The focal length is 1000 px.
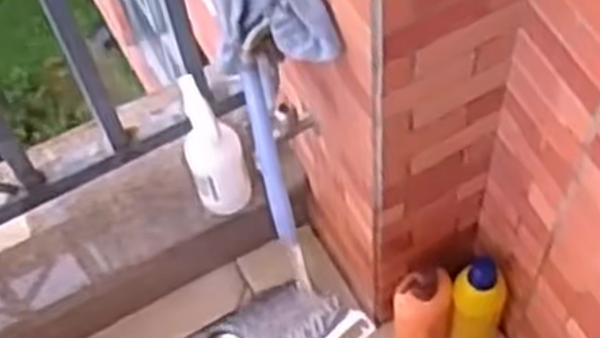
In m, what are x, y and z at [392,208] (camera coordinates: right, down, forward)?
(0.109, 0.046, 1.167)

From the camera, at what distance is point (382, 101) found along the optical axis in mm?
950

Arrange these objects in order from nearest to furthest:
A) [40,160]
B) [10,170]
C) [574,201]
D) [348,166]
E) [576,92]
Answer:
1. [576,92]
2. [574,201]
3. [348,166]
4. [10,170]
5. [40,160]

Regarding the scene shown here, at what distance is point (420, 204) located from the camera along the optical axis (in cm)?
122.6

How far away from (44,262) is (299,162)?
1.280 ft

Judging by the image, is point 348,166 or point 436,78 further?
point 348,166

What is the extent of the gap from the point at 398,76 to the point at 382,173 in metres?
0.171

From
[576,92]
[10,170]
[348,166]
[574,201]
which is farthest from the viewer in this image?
[10,170]

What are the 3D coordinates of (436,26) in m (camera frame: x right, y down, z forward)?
(0.123, -0.128, 0.895)

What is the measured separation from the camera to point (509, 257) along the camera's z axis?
4.271 feet

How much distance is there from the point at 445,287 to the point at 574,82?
0.512 meters

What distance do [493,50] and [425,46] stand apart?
93 mm

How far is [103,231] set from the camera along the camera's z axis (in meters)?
1.447

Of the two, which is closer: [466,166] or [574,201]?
[574,201]

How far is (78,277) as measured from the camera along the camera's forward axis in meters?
1.497

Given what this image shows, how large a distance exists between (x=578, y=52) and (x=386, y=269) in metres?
0.541

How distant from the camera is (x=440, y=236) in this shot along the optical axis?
4.400 ft

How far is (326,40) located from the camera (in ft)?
3.059

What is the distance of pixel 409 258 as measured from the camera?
4.380ft

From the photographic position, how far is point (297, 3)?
0.919 metres

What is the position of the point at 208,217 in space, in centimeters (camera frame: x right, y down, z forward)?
(-13.0, 7.0, 143.4)

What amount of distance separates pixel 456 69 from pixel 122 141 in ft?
1.800

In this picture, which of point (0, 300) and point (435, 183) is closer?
point (435, 183)
